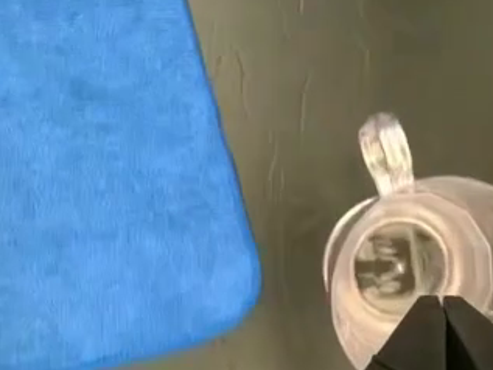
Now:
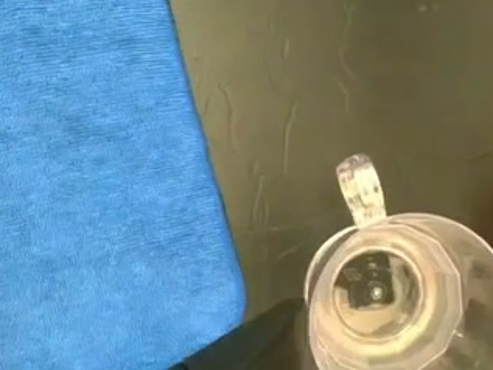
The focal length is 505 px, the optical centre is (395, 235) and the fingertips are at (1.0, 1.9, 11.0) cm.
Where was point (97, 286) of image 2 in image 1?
[105, 260]
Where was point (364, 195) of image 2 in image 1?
[390, 156]
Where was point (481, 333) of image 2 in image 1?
out of view
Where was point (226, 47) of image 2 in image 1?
[237, 9]
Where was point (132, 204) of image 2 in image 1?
[141, 173]
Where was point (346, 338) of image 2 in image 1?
[368, 315]
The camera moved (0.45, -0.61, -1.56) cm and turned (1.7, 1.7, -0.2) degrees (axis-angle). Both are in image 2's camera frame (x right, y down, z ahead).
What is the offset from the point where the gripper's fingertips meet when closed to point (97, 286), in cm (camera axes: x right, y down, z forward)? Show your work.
Match in image 1: (105, 260)
Lens distortion: small, but the shift is too small to rely on once the turn is undone
Depth by eye: about 21.8 cm
Right of the camera = (x - centre x) * depth / focal length = (97 - 395) * 21.8 / 505 = -12.9 cm
Down from the camera = (y - centre y) * depth / focal length = (286 - 235) * 21.8 / 505 = 2.2 cm
From the fingertips = (right, down, depth) - fingertips = (-12.9, 2.2, 21.8) - (1.0, 1.9, 11.0) = (-13.9, 0.3, 10.8) cm
Is that point where the fingertips would close? no
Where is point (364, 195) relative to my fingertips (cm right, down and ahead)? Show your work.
Match in image 1: (390, 156)
Lens distortion: small
Corrected for the turn = (390, 156) rotated by (-1.7, -1.7, 0.2) degrees = (375, 171)
Disparity in y = 171 - 195 = -24 px
Pixels from centre = 171 - 235 = -64 px
Depth = (focal length * move down - pixels from centre * move ahead) / disparity = (505 * (-0.61) - (-64) * (-1.56)) / (-24) = (-308.05 - 99.84) / (-24) = -407.89 / (-24) = 17.0 cm
Right of the camera = (x - centre x) * depth / focal length = (364 - 395) * 17.0 / 505 = -1.0 cm
Down from the camera = (y - centre y) * depth / focal length = (195 - 235) * 17.0 / 505 = -1.3 cm
From the fingertips = (right, down, depth) - fingertips = (-1.0, -1.3, 17.0) - (1.0, 1.9, 11.0) = (-2.0, -3.2, 6.0) cm
Is that point where the fingertips would close? no
